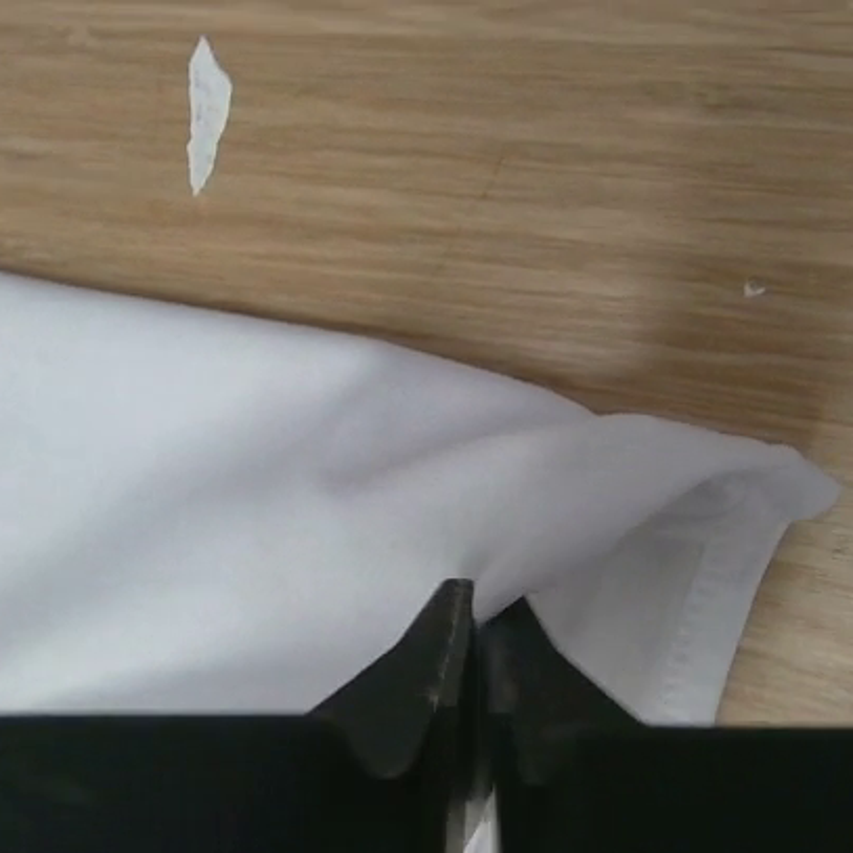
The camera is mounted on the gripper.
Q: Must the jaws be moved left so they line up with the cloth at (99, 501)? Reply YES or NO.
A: YES.
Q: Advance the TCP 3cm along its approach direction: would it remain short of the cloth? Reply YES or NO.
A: YES.
